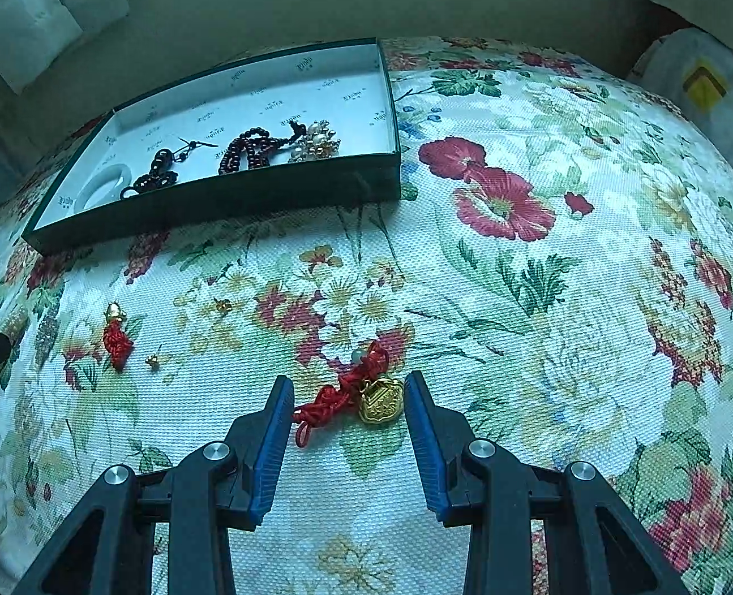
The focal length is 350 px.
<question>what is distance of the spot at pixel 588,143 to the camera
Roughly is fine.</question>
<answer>9 inches</answer>
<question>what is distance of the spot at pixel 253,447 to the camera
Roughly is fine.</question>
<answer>3 inches</answer>
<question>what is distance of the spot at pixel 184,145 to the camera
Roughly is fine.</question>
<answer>10 inches</answer>
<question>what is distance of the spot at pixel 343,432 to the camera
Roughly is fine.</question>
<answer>5 inches</answer>
